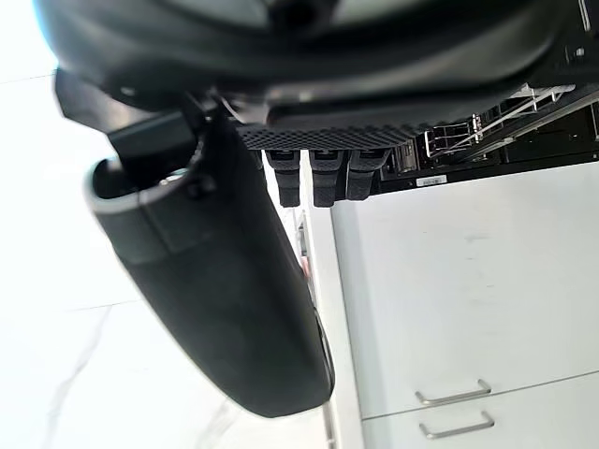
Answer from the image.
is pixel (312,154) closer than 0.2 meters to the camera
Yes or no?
yes

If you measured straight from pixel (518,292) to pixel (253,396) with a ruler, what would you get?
634 millimeters

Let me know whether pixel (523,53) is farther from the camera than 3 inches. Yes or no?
no

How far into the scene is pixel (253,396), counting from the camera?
73 millimeters

